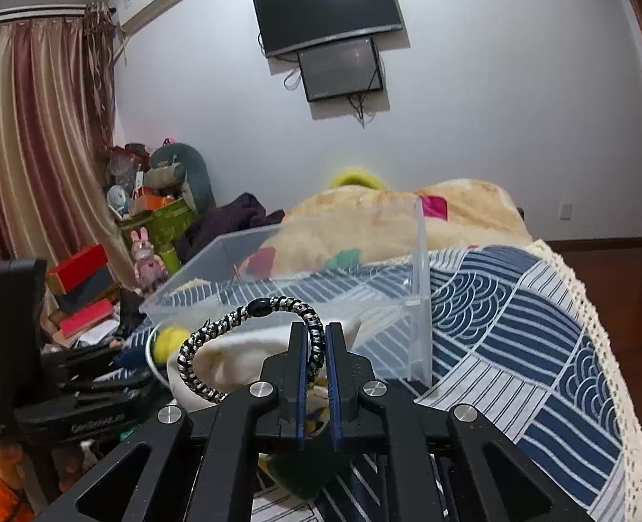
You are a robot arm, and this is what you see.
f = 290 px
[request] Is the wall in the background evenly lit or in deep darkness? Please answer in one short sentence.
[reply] The wall is fairly evenly lit.
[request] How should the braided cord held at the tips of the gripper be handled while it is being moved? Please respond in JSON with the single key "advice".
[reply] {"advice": "Maintain a steady grip and move slowly, so that the flexible loop does not slip or catch on nearby objects."}
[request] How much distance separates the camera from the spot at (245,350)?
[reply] That's 126 mm.
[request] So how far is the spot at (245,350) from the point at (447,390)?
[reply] roughly 134 mm
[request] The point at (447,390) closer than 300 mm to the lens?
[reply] yep
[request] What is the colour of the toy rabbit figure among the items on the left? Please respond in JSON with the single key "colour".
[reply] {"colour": "pink"}
